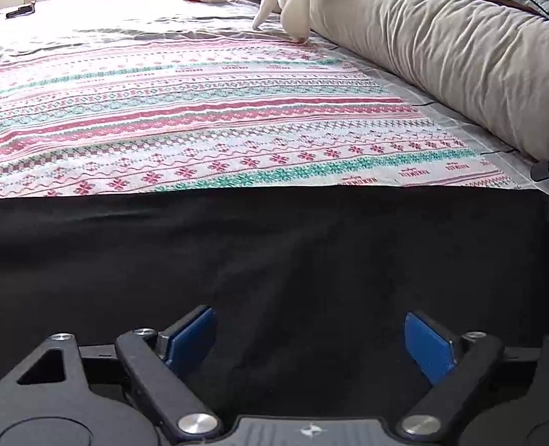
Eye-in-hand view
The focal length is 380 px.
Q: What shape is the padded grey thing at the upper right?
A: Long and rounded, like a roll
Q: how far away is the spot at pixel (166, 319) from the camera in this shot
A: 0.176 m
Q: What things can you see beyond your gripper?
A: Black cloth, patterned fabric, grey cushion or bolster, part of a cream soft object
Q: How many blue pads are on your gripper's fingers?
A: Two
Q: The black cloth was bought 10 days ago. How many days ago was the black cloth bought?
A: 10 days
